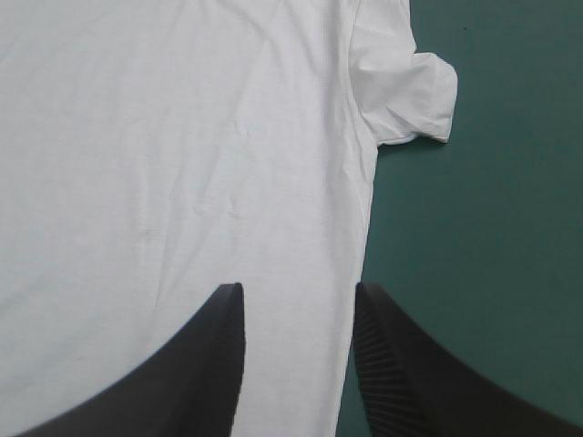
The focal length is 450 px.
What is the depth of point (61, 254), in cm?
33.7
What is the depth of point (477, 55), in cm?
43.2
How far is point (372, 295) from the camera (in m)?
0.108
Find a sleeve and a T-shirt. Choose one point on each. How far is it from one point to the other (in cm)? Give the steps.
Sleeve: at (404, 88), depth ≈ 38.4 cm
T-shirt: at (189, 141), depth ≈ 38.7 cm
Difference across the image ≈ 18.9 cm
Depth difference = 38.7 − 38.4 = 0.3 cm
Total distance = √(difference across the image² + depth difference²) = √(18.9² + 0.3²) = 18.9 cm
